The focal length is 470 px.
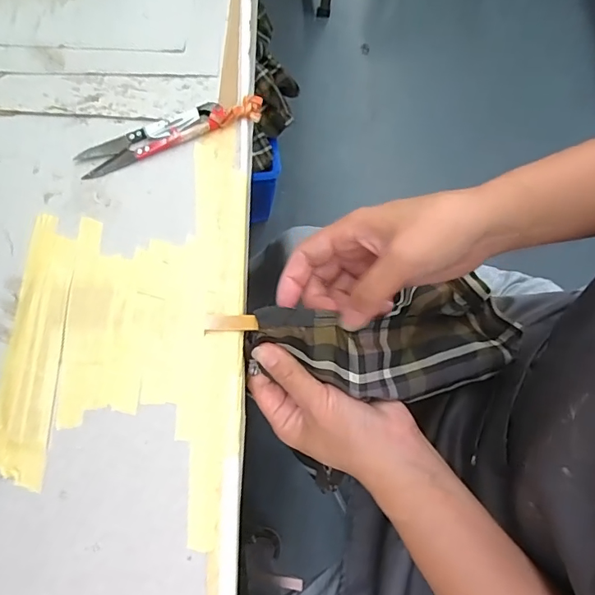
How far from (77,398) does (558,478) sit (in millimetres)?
265

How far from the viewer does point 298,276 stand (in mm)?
310

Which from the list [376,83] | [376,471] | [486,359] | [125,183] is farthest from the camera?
[376,83]

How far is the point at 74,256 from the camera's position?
29.6cm

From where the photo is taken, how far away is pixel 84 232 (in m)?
0.305

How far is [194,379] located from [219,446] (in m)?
0.042

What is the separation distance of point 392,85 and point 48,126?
1489 mm

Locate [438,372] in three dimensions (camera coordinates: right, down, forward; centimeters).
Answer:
(9.9, 5.3, 33.0)

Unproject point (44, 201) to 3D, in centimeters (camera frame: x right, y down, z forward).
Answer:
(-16.8, -6.4, 31.4)

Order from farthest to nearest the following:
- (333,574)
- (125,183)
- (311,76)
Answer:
(311,76) → (333,574) → (125,183)

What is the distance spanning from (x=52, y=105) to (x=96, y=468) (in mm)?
257

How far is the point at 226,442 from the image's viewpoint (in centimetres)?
26.7

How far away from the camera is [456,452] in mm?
402

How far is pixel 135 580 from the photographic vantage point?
236mm

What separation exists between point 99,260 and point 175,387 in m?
0.095

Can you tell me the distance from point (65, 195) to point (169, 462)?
190 mm

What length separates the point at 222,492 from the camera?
0.258m

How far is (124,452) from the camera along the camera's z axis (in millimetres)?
250

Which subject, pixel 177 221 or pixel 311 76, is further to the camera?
pixel 311 76

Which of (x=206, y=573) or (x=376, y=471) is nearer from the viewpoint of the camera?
(x=206, y=573)

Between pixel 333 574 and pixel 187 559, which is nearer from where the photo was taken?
pixel 187 559

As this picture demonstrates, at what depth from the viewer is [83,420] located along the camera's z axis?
26.5 centimetres

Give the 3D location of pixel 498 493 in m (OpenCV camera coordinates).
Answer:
(0.142, 0.138, 0.333)
